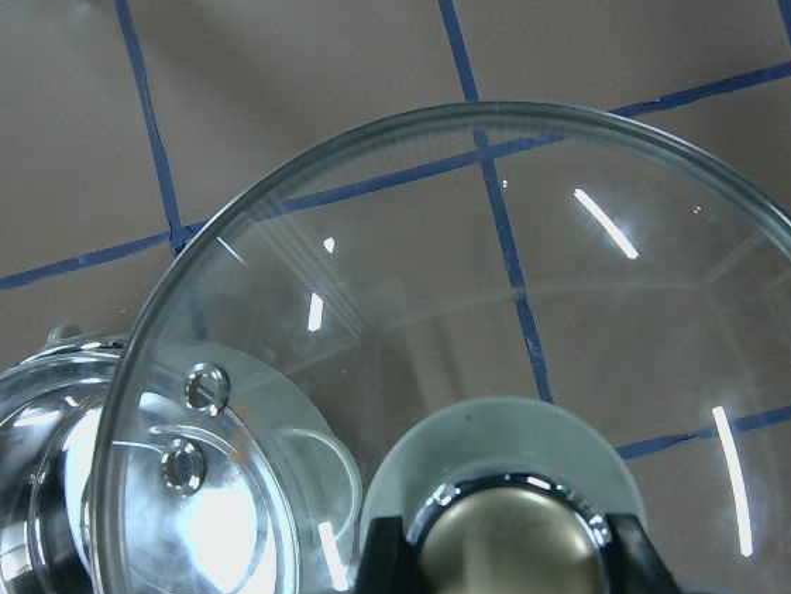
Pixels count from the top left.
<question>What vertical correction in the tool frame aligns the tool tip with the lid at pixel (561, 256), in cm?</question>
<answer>up by 6.6 centimetres</answer>
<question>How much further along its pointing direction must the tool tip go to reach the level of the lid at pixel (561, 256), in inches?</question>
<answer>12.4 inches</answer>
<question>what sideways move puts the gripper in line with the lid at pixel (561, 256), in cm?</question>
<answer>right by 6.4 centimetres</answer>
